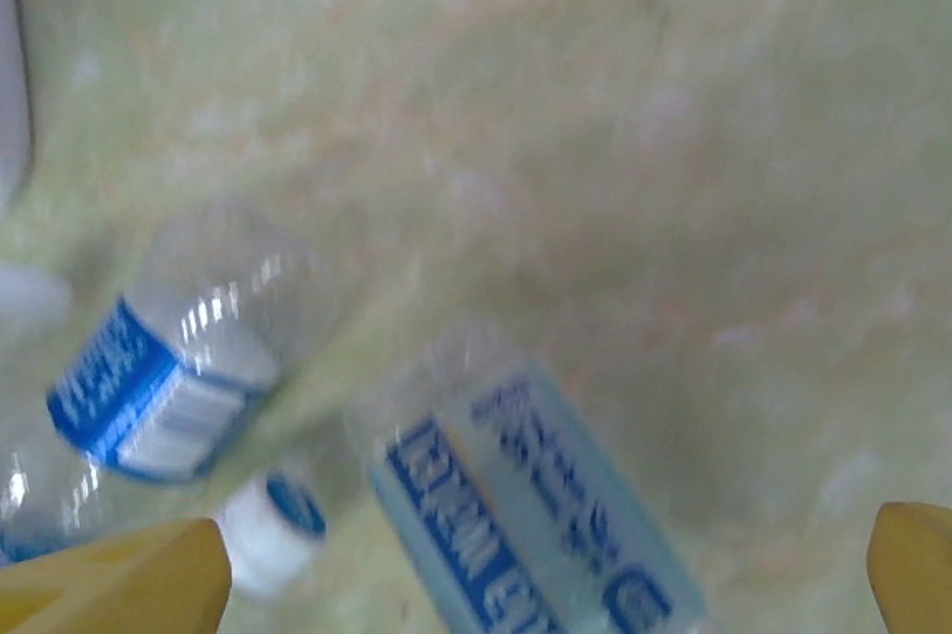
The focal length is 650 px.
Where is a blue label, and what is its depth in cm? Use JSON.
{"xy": [288, 495], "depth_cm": 19.4}
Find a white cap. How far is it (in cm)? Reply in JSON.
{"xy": [274, 528], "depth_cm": 18.1}
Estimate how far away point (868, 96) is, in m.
0.226
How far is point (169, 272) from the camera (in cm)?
21.0
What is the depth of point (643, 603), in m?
0.143
